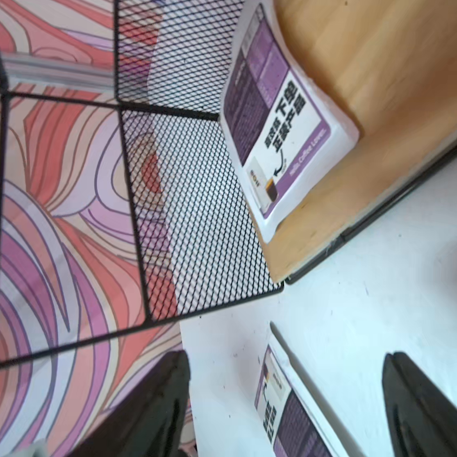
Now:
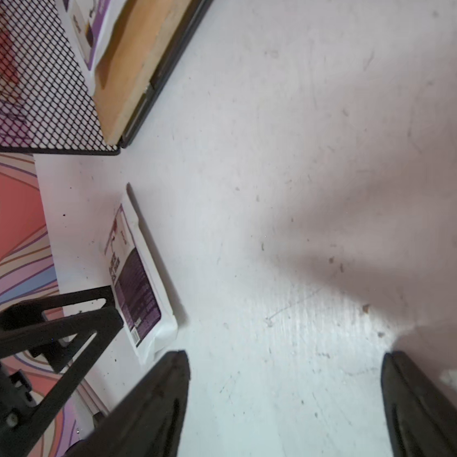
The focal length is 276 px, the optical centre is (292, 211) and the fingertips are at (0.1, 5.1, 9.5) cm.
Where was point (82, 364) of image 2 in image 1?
out of view
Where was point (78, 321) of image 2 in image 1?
out of view
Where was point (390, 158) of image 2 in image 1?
out of view
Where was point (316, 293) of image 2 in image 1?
out of view
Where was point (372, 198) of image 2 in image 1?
out of view
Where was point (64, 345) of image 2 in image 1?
out of view
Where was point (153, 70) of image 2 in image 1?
[348, 227]
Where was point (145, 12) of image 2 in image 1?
[350, 175]
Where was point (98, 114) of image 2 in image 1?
[267, 260]
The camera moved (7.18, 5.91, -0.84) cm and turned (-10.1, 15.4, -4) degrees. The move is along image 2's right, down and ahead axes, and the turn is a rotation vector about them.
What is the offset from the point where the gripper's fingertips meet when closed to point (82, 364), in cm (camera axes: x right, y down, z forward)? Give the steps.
In image 1: out of view, so can't triangulate
Estimated depth ≈ 17.3 cm
Right of the camera ≈ -13.2 cm
Down from the camera ≈ 9.0 cm
From the fingertips = (right, down, depth) - fingertips = (-13.2, 9.0, 17.3) - (0.1, 5.1, 9.5) = (-13.3, 3.9, 7.8) cm
Between the fingers? no
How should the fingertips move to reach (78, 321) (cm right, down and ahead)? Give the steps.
In image 1: out of view, so can't triangulate
Estimated depth ≈ 17.6 cm
Right of the camera ≈ -13.7 cm
Down from the camera ≈ 6.6 cm
From the fingertips = (right, down, depth) - fingertips = (-13.7, 6.6, 17.6) - (0.1, 5.1, 9.5) = (-13.8, 1.5, 8.1) cm
Between the fingers? no
